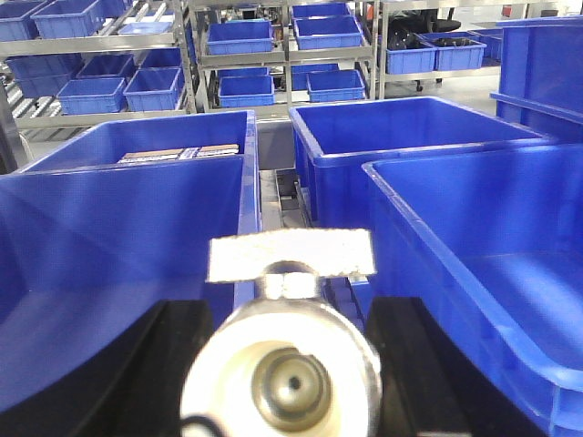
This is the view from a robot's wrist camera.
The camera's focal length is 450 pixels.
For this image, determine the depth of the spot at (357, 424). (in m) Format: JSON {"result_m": 0.094}
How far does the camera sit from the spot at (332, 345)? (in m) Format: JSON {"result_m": 0.101}
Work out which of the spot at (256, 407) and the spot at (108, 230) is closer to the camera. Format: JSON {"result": "spot at (256, 407)"}
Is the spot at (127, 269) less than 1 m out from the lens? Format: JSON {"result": true}
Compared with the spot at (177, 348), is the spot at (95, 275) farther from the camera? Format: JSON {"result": true}
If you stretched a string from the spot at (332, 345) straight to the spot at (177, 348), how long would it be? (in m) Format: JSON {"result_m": 0.035}
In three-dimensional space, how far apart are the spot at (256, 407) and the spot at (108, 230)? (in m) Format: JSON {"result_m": 0.548}
